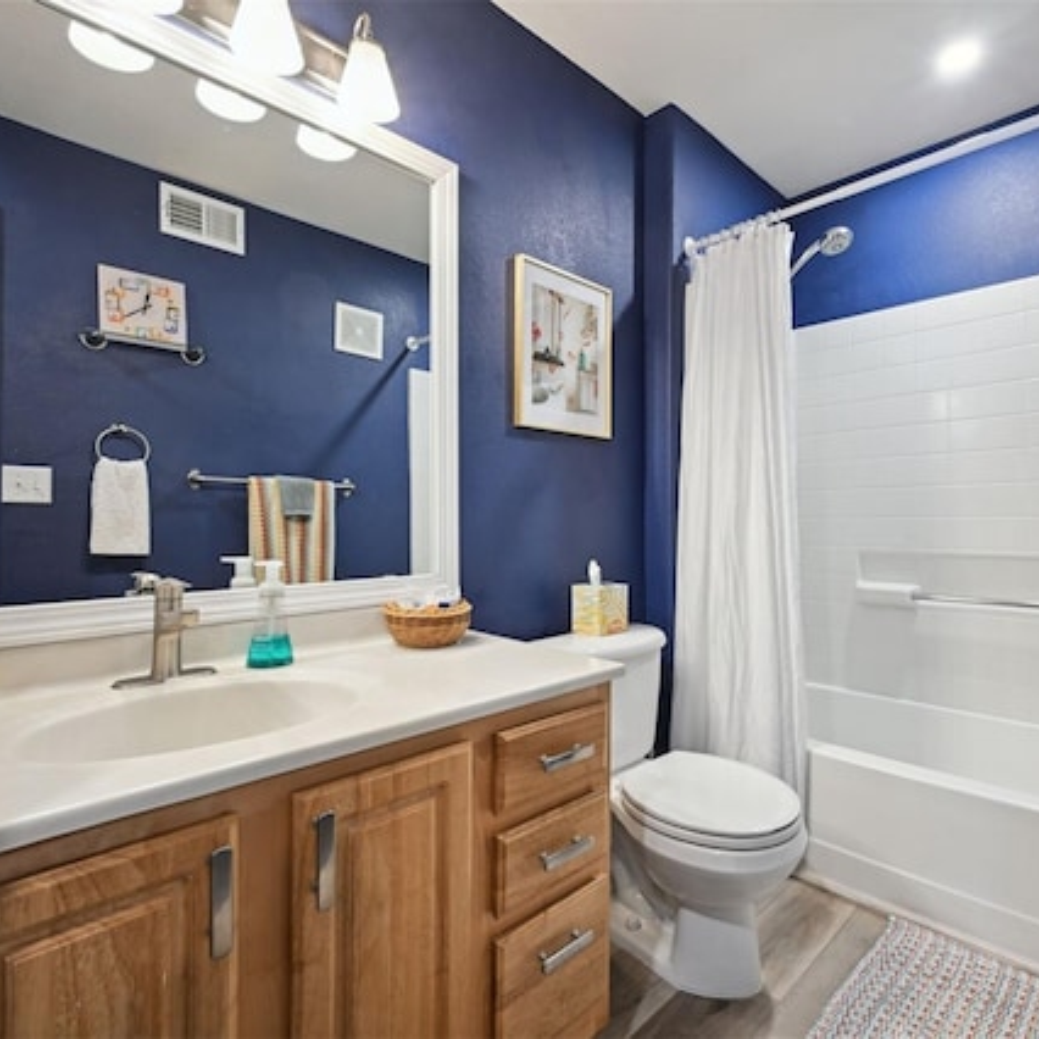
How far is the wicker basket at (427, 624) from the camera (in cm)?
139.6
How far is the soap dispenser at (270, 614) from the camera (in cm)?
122.9
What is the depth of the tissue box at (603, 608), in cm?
182.1
